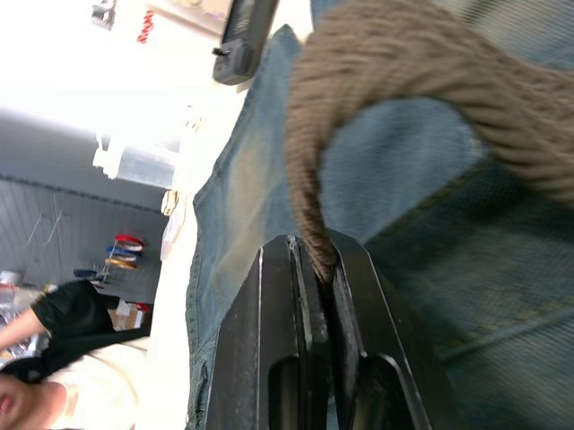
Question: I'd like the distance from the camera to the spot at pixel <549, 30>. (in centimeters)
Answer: 8.4 cm

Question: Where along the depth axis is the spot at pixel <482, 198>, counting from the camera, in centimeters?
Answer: 8.2 cm

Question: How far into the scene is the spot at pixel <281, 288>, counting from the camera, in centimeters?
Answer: 6.5 cm

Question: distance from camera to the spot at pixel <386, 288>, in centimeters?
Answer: 6.6 cm

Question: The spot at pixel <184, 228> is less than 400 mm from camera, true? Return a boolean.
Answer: False

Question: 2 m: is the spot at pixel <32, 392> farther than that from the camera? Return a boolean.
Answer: False

